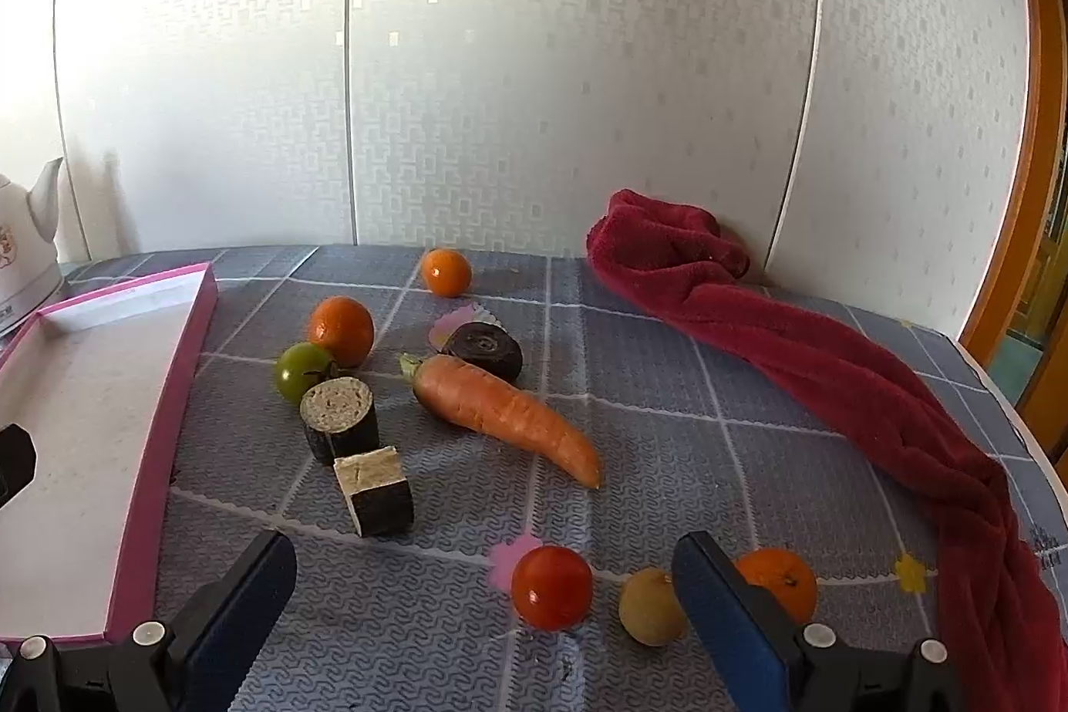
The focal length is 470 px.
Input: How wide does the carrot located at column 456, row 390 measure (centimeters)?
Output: approx. 2.5 cm
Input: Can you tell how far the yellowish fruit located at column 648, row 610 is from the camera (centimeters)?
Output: approx. 14.1 cm
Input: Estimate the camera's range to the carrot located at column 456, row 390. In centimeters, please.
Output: approx. 22.0 cm
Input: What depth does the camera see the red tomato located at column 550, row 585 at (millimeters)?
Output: approx. 147 mm
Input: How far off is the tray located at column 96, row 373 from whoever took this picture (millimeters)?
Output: approx. 253 mm
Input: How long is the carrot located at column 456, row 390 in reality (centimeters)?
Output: approx. 10.8 cm
